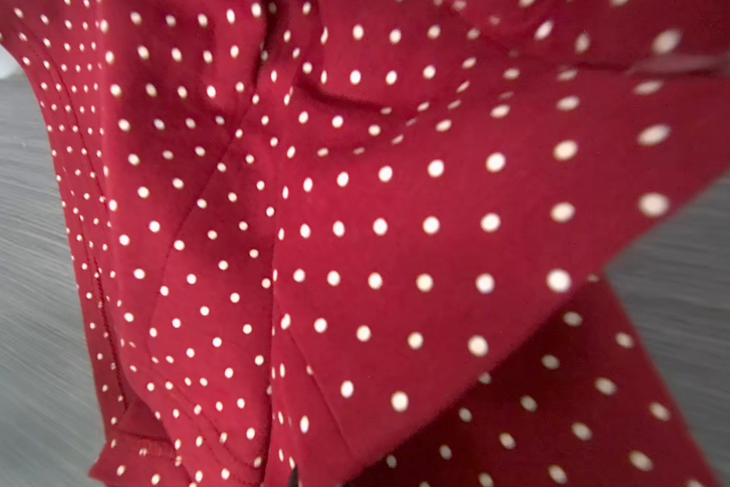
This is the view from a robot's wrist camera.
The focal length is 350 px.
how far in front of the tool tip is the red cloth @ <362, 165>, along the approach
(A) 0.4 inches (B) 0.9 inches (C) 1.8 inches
(C)
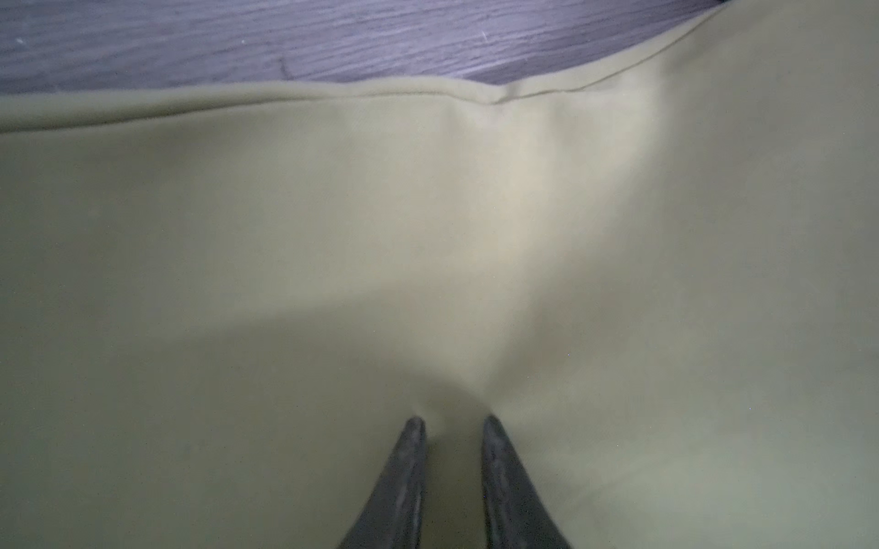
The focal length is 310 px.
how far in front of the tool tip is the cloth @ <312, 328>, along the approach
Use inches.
0.6 inches
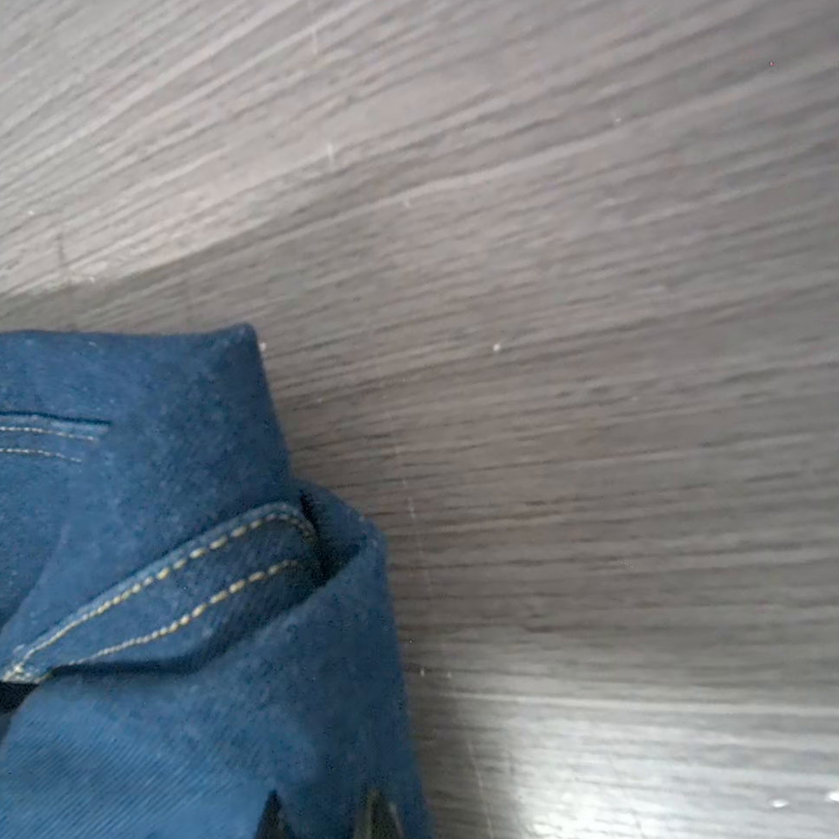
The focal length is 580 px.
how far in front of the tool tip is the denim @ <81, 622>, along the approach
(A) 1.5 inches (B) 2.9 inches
(A)
